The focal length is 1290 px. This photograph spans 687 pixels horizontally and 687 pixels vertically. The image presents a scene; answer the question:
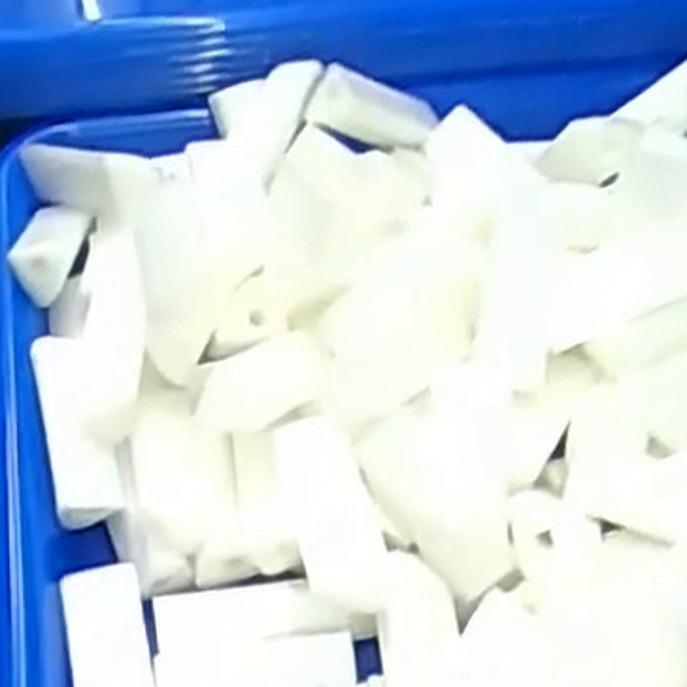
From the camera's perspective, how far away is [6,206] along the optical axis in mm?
379

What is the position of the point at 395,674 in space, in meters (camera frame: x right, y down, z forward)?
(0.011, 0.071, 0.283)

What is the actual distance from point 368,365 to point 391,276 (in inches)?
1.15

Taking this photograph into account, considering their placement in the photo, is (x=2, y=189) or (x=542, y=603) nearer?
(x=542, y=603)

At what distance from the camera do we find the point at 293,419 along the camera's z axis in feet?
1.018

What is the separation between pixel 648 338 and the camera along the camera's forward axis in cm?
34.0

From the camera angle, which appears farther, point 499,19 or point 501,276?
point 499,19

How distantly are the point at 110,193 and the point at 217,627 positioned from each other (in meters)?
0.128

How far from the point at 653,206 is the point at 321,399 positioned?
0.354 ft

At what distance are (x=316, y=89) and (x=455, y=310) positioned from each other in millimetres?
84

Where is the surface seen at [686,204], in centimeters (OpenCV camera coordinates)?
(9.1, -3.7, 35.6)

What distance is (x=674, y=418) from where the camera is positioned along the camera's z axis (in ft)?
1.082

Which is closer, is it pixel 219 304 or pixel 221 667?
pixel 221 667

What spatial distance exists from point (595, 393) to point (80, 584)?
13.6 centimetres

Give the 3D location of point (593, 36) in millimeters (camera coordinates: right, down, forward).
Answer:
(79, -98, 419)

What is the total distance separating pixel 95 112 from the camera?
1.309 ft

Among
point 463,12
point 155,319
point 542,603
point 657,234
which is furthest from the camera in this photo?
point 463,12

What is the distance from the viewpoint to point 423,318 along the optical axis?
0.329 meters

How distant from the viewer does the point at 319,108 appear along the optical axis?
370mm

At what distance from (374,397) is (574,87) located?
0.161 m

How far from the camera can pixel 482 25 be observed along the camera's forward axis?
413 mm

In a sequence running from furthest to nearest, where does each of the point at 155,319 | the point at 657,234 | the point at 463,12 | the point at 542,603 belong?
the point at 463,12 > the point at 657,234 > the point at 155,319 > the point at 542,603

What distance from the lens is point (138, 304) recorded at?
1.064 ft
